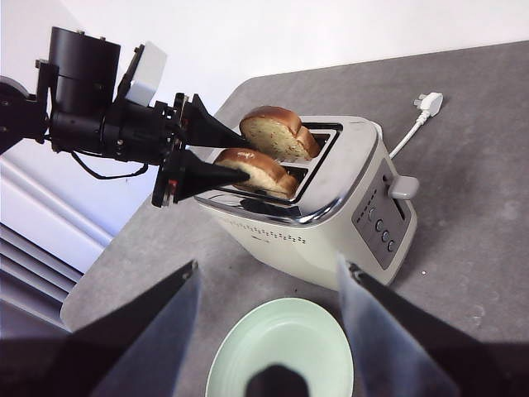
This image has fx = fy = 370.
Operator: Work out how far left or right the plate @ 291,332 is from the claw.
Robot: Probably 0.028 m to the right.
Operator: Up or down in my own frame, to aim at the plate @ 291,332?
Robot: The answer is down.
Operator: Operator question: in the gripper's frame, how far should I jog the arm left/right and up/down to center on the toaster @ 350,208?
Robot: Move the gripper 0.078 m to the right and 0.070 m down.
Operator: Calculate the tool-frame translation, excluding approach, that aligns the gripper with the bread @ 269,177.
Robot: To center the bread @ 269,177 on the tool axis, the gripper moves 0.001 m to the left and 0.051 m down.
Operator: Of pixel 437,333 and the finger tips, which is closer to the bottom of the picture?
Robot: Pixel 437,333 is closer to the bottom edge than the finger tips.
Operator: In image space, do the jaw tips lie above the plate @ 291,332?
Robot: Yes.
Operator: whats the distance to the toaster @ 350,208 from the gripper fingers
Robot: I estimate 0.245 m.
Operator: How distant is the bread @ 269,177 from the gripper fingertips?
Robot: Around 0.265 m to the bread @ 269,177.
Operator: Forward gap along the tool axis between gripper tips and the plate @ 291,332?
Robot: Something like 0.285 m.
